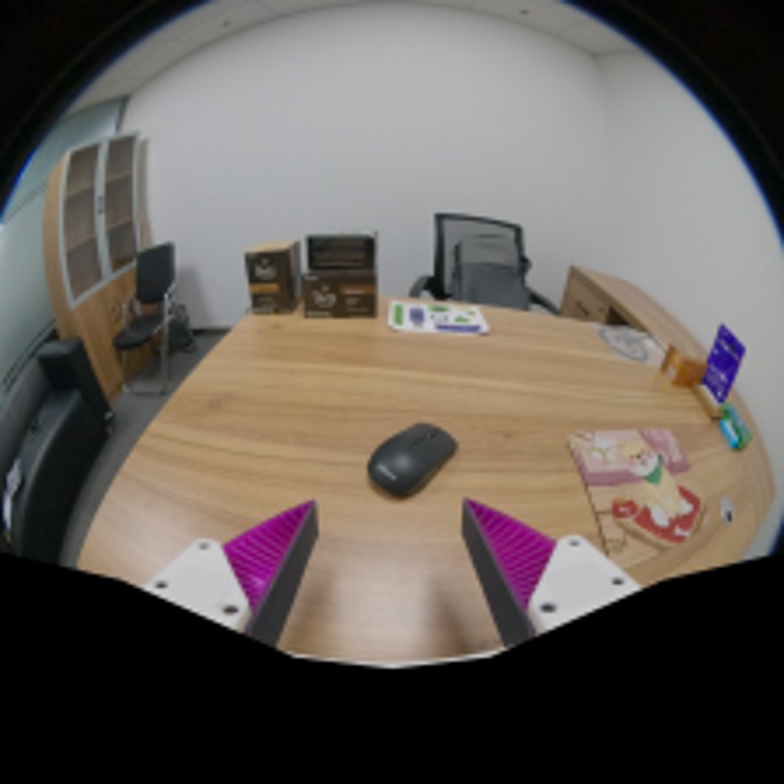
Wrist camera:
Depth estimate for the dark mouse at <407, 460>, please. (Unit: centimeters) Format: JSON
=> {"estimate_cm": 29.6}
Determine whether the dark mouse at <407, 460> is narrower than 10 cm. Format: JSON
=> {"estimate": true}
